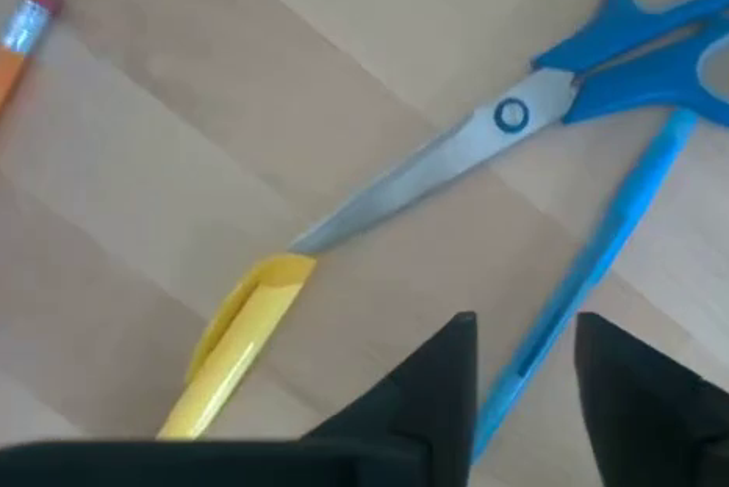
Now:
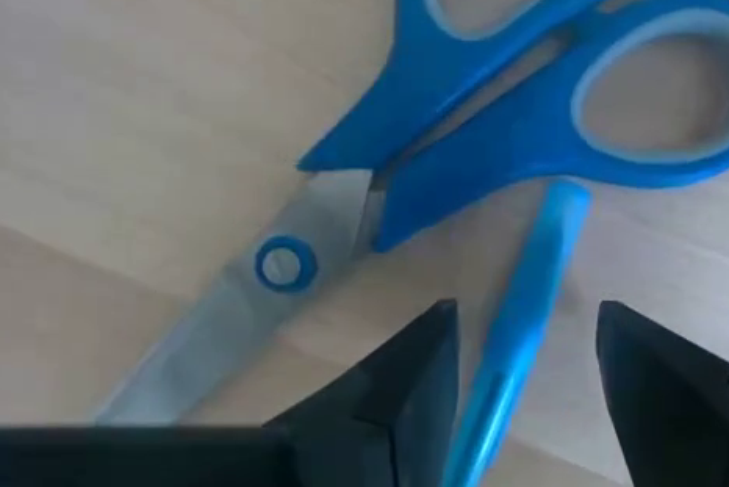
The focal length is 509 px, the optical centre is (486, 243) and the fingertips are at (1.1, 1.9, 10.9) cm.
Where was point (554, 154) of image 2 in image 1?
[680, 91]
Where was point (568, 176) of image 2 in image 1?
[686, 107]
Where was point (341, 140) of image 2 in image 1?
[560, 52]
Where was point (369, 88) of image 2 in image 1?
[581, 27]
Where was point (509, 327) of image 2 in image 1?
[632, 190]
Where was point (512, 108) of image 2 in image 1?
[659, 60]
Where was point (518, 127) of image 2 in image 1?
[661, 71]
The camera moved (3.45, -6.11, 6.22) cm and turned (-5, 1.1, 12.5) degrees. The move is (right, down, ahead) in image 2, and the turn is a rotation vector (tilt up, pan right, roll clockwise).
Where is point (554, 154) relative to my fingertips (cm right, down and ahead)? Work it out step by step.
Same point in image 1: (680, 91)
Lens distortion: small
Corrected for the turn = (680, 91) rotated by (5, -1.1, -12.5) degrees = (632, 4)
Shift in y = 4 - 154 = -150 px
Pixels from centre = 4 - 243 = -239 px
Depth = (focal length * move down - pixels from centre * move ahead) / shift = (509 * (-6.11) - (-239) * 6.22) / (-150) = (-3109.99 - (-1486.58)) / (-150) = -1623.41 / (-150) = 10.8 cm
Right of the camera = (x - centre x) * depth / focal length = (554 - 486) * 10.8 / 509 = 1.4 cm
Down from the camera = (y - centre y) * depth / focal length = (154 - 243) * 10.8 / 509 = -1.9 cm
Offset = (right, down, depth) - fingertips = (1.4, -1.9, 10.8) - (1.1, 1.9, 10.9) = (0.3, -3.8, -0.1) cm
Between the fingers? no
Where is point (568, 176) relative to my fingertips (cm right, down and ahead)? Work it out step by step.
Same point in image 1: (686, 107)
Lens distortion: small
Corrected for the turn = (686, 107) rotated by (5, -1.1, -12.5) degrees = (641, 19)
Shift in y = 19 - 176 = -157 px
Pixels from centre = 19 - 243 = -224 px
Depth = (focal length * move down - pixels from centre * move ahead) / shift = (509 * (-6.11) - (-224) * 6.22) / (-157) = (-3109.99 - (-1393.28)) / (-157) = -1716.71 / (-157) = 10.9 cm
Right of the camera = (x - centre x) * depth / focal length = (568 - 486) * 10.9 / 509 = 1.8 cm
Down from the camera = (y - centre y) * depth / focal length = (176 - 243) * 10.9 / 509 = -1.4 cm
Offset = (right, down, depth) - fingertips = (1.8, -1.4, 10.9) - (1.1, 1.9, 10.9) = (0.7, -3.3, 0.0) cm
Between the fingers? no
